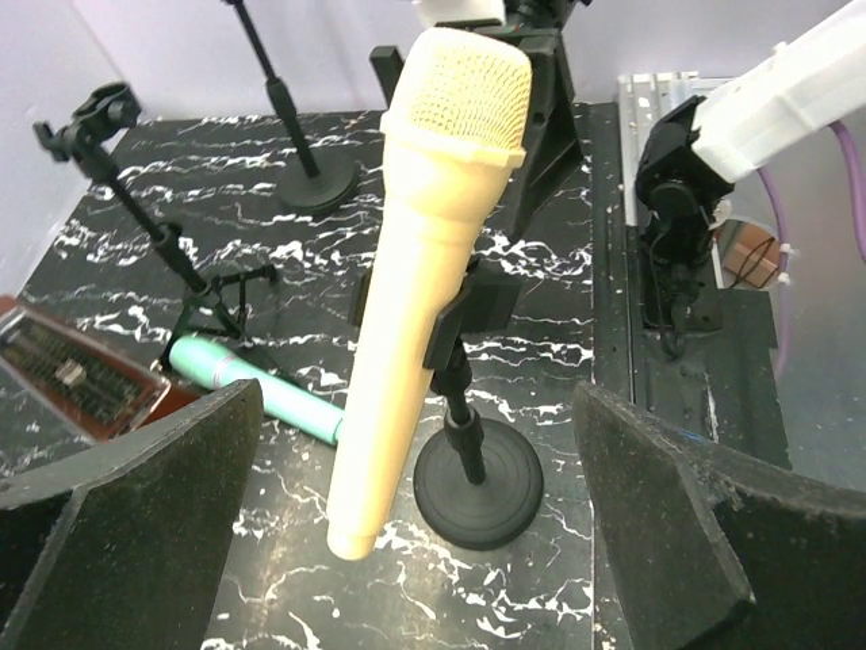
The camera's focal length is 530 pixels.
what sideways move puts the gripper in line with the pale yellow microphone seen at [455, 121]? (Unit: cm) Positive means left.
-1.2
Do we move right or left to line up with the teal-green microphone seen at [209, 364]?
left
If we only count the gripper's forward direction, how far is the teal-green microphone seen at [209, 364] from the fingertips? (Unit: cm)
22.2
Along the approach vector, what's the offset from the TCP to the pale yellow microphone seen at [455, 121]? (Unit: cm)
7.2
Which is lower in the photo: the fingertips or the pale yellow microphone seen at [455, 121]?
the fingertips
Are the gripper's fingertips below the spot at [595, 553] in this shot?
no
